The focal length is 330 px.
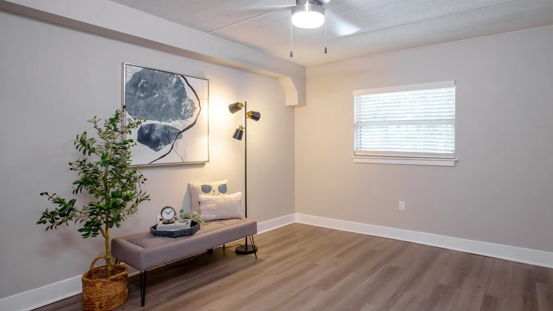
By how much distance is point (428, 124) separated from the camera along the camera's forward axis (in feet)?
13.4

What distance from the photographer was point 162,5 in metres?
2.99

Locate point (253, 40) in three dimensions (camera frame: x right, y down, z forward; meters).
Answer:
(-0.27, -1.36, 3.91)

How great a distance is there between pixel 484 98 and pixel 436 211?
144 centimetres

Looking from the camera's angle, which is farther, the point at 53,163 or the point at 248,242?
the point at 248,242

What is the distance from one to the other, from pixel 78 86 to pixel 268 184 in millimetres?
2714

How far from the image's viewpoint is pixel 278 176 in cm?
508

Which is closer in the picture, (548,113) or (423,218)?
(548,113)

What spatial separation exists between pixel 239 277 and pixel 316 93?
3.07m

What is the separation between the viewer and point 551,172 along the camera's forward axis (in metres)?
3.28

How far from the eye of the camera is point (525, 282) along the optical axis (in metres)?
2.94

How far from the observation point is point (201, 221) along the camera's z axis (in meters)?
3.40

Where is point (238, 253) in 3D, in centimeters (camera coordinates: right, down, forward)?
(-44, 113, 383)

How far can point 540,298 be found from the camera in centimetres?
263

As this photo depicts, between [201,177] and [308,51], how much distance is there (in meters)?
2.13

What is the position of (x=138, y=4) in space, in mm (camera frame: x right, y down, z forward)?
(-1215, -1332, 2986)

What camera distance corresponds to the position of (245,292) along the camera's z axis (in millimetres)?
2856

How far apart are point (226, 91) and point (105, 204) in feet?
7.07

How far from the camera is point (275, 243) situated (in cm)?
423

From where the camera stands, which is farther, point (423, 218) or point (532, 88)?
point (423, 218)

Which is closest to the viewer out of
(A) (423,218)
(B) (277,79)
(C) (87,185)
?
(C) (87,185)

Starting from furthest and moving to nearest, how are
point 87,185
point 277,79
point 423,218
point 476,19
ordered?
point 277,79
point 423,218
point 476,19
point 87,185

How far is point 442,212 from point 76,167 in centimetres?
393
